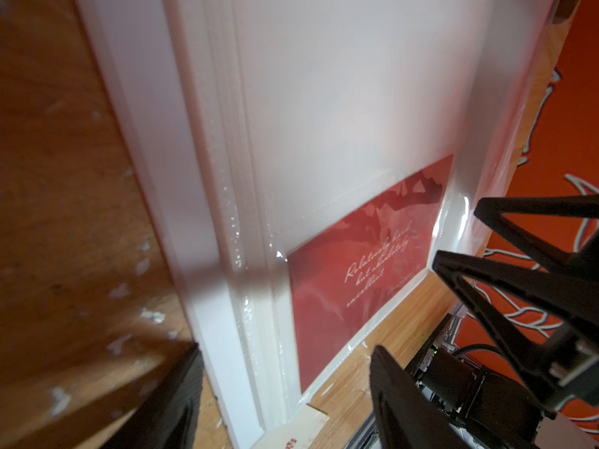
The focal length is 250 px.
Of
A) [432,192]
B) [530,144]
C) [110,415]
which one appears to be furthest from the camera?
[530,144]

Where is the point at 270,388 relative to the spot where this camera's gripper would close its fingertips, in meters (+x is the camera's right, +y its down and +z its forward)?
(-0.010, 0.032, 0.036)

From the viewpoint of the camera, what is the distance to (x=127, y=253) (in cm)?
6.4

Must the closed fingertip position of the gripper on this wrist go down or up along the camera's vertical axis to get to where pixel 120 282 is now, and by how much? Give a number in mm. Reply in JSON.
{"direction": "up", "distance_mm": 33}

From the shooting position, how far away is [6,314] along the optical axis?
0.052 meters

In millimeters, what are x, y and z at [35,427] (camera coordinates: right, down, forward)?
(-70, 50, 64)

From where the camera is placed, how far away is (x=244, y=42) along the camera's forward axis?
0.195ft

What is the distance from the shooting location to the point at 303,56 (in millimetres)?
69

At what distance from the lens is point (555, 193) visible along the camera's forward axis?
504 millimetres

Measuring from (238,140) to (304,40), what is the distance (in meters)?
0.031

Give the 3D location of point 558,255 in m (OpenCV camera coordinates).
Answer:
(0.183, 0.020, 0.190)

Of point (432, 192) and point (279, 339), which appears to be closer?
point (279, 339)

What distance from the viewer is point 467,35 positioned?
0.118 meters

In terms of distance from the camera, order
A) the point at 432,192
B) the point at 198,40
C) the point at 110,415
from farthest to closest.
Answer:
the point at 432,192
the point at 110,415
the point at 198,40

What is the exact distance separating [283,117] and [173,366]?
88 millimetres

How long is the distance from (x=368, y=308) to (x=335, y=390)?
8.6cm

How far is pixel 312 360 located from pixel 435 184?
12.6cm

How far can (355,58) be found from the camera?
0.263 ft

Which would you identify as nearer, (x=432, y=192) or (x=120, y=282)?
(x=120, y=282)

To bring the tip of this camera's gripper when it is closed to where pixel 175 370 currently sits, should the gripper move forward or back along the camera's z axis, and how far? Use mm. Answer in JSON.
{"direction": "back", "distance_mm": 18}

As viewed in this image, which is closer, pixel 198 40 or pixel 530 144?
pixel 198 40

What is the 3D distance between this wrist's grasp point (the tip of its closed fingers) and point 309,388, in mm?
87

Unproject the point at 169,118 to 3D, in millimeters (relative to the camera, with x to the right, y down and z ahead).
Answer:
(-32, -24, 58)

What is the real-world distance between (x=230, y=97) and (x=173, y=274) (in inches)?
2.00

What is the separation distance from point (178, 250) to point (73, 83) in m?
0.044

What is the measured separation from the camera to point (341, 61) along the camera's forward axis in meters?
0.077

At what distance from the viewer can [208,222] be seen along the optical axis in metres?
0.075
